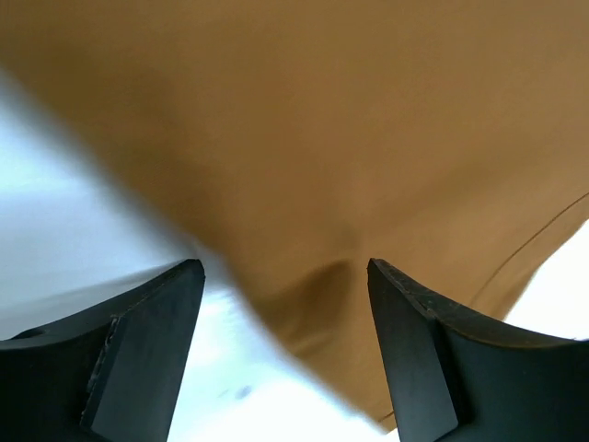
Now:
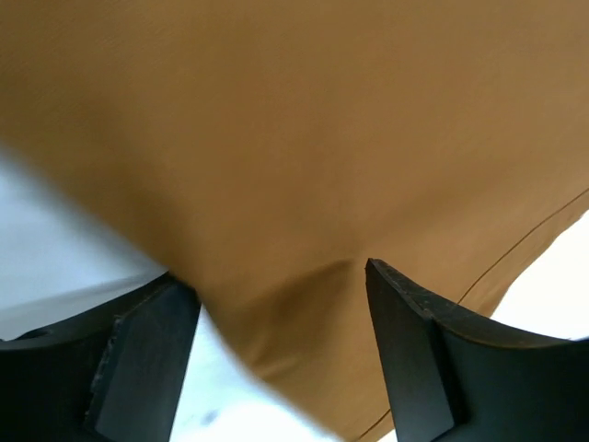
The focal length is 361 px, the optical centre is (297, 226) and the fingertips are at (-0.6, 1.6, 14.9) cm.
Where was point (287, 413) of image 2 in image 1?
[318, 392]
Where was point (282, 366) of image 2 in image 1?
[313, 341]
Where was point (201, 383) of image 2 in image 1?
[235, 358]
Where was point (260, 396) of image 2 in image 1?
[293, 374]
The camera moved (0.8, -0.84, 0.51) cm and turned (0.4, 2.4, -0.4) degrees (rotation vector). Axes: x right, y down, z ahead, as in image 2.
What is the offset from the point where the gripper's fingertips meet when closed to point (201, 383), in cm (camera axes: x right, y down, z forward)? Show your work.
In image 1: (235, 358)
Lens distortion: small
With the camera's turn undone = (235, 358) rotated by (-0.4, -2.4, 0.4) degrees = (218, 361)
Shift in y = 361 - 383 = -22 px
Pixels from centre = 361 - 226 = 135 px
Depth = (focal length * move down - pixels from centre * move ahead) / shift = (361 * (-0.84) - 135 * 0.51) / (-22) = (-303.24 - 68.85) / (-22) = -372.09 / (-22) = 16.9 cm
Right of the camera = (x - centre x) * depth / focal length = (201 - 297) * 16.9 / 361 = -4.5 cm
Down from the camera = (y - centre y) * depth / focal length = (383 - 226) * 16.9 / 361 = 7.3 cm
Offset = (right, down, depth) - fingertips = (-4.5, 7.3, 16.9) - (-0.6, 1.6, 14.9) = (-3.9, 5.7, 2.0) cm
If I closed now, would that point be between the fingertips? no
